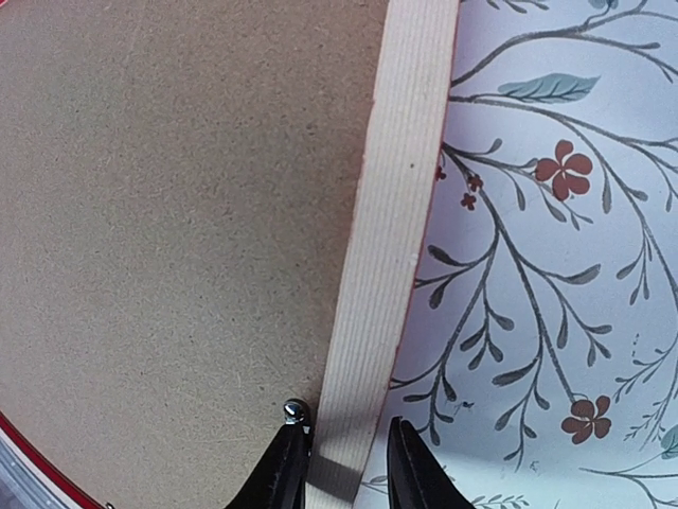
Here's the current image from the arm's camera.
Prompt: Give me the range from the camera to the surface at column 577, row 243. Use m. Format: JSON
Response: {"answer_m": 0.081}

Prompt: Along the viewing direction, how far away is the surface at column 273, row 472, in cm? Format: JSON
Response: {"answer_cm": 6.7}

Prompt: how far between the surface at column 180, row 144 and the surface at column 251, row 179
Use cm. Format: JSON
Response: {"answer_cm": 2.8}

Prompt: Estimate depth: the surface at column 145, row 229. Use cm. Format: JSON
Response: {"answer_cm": 10.7}

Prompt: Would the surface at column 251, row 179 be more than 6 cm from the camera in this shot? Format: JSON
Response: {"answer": true}

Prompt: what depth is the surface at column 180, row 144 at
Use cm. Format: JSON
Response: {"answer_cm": 10.0}

